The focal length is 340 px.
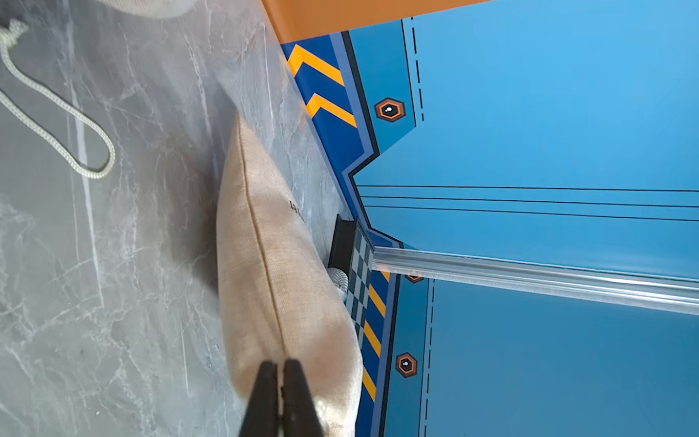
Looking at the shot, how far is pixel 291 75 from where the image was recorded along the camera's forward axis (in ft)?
1.462

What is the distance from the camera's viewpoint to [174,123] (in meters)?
0.252

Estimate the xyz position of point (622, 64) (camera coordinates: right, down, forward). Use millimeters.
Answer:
(288, -159, 426)

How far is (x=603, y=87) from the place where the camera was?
1.482 ft

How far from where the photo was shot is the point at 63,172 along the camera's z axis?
0.564 ft

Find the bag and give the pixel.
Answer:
(269, 264)

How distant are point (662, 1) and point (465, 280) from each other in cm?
59.3

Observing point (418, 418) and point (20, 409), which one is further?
point (418, 418)

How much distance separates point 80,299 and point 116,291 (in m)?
0.025

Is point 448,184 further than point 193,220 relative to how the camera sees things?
Yes

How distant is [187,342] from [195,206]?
0.361ft

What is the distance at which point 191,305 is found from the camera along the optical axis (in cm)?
28.7

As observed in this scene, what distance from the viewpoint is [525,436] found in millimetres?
728

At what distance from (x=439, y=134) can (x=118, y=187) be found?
462 millimetres

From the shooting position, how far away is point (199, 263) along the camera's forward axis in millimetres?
293

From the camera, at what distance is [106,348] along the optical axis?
0.211m

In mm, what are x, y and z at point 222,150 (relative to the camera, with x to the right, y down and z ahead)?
(-124, -62, 314)

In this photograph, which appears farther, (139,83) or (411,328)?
(411,328)
